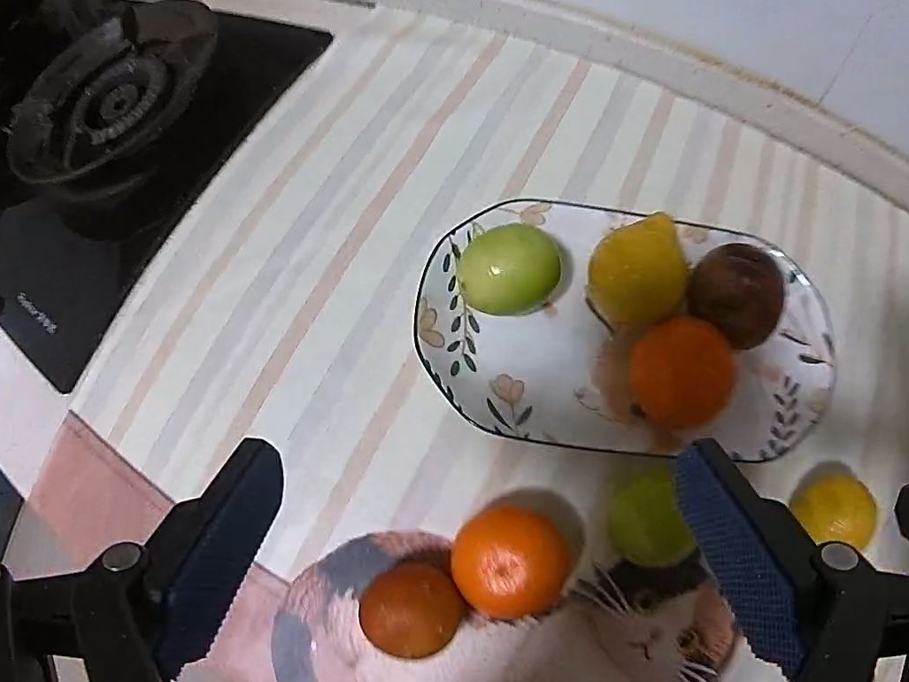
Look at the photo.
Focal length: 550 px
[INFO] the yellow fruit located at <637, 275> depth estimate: 30 centimetres
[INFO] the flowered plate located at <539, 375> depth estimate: 33 centimetres
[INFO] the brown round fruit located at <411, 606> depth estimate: 23 centimetres
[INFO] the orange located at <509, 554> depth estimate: 25 centimetres
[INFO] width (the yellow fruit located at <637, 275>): 6 centimetres
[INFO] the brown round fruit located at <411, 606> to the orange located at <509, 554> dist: 6 centimetres
